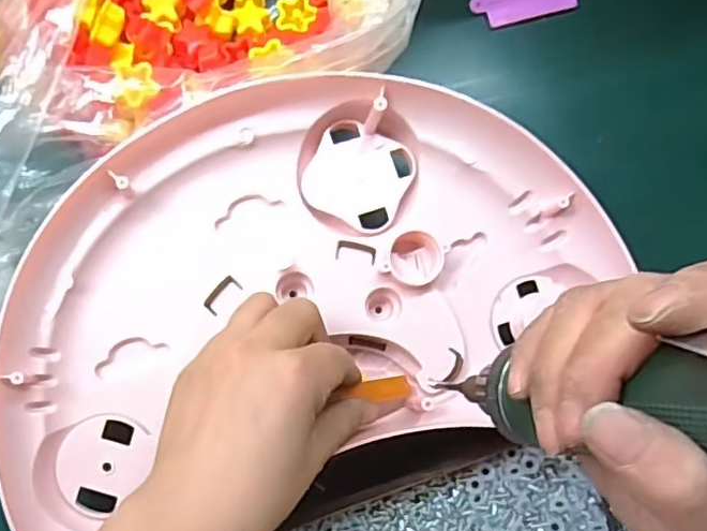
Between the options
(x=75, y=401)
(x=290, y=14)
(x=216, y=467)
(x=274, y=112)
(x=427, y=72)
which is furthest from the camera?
(x=427, y=72)

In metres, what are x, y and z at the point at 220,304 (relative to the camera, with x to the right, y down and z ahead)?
(-0.075, 0.023, 0.343)

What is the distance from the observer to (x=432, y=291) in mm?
362

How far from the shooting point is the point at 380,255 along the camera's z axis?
0.363 meters

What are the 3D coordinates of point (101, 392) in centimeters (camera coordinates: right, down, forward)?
(-14.0, 7.0, 32.9)

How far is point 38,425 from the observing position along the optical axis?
12.11 inches

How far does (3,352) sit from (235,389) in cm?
12.9

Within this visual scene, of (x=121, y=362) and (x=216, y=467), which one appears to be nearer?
(x=216, y=467)

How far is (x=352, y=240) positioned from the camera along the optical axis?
36.3 cm

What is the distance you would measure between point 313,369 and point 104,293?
0.135 metres

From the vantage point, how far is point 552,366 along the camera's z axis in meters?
0.209

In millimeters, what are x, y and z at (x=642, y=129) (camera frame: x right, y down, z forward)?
(241, -110, 587)

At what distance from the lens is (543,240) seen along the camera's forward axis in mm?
376

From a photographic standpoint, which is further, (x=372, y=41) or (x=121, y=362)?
(x=372, y=41)

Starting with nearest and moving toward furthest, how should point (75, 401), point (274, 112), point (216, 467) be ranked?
point (216, 467) → point (75, 401) → point (274, 112)

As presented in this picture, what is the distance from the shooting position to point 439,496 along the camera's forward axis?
349mm

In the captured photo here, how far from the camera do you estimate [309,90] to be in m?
0.361

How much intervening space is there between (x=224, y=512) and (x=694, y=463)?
0.542 feet

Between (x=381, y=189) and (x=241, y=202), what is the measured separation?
0.080 metres

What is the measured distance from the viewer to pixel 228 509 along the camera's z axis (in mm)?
243

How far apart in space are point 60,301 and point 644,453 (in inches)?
10.88

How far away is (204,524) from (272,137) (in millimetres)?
212

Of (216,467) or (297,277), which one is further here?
(297,277)
